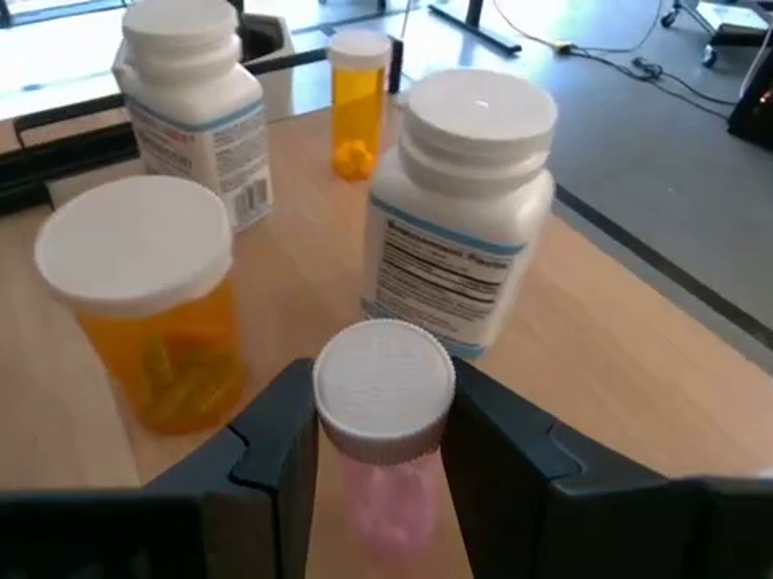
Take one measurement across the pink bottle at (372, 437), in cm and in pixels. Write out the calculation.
True size ≈ 1.9 cm
Edge pixels: (329, 437), (440, 437)
Apparent size = 440 - 329 = 111 px
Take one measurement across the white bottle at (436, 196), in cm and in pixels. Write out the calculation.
True size ≈ 4.7 cm
Edge pixels: (375, 172), (537, 236)
Apparent size = sqrt((537 - 375)^2 + (236 - 172)^2) = 174 px
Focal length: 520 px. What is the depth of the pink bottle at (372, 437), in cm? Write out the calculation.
Distance = focal length * true size / apparent size = 520 * 1.9 / 111 = 8.9 cm
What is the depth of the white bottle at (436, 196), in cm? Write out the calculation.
Distance = focal length * true size / apparent size = 520 * 4.7 / 174 = 14.0 cm
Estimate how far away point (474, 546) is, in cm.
8.2
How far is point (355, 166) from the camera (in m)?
0.24
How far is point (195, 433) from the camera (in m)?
0.16
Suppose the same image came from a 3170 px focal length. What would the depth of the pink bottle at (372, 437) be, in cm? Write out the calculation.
Distance = focal length * true size / apparent size = 3170 * 1.9 / 111 = 54.3 cm
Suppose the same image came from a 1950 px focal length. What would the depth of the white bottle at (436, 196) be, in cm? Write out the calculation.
Distance = focal length * true size / apparent size = 1950 * 4.7 / 174 = 52.7 cm
